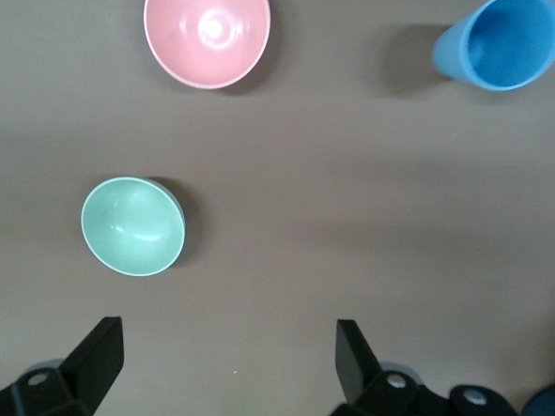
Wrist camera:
Is the green bowl at x=132, y=217 sitting left or right of the fingertips?
Left!
What's the distance from the claw tips to the blue cup at x=500, y=48?
41.2 centimeters from the fingertips.
What is the lateral distance, with direction, from the gripper tips to the pink bowl at x=208, y=15?
Looks like 4.3 centimeters to the left.
Would a 60 centimeters advance of the TCP along its approach vector fall short of the green bowl at x=132, y=217? Answer yes or no.
no
In gripper-forward terms, how far away is the pink bowl at x=208, y=15 from the tips?
28.6 centimeters from the fingertips.
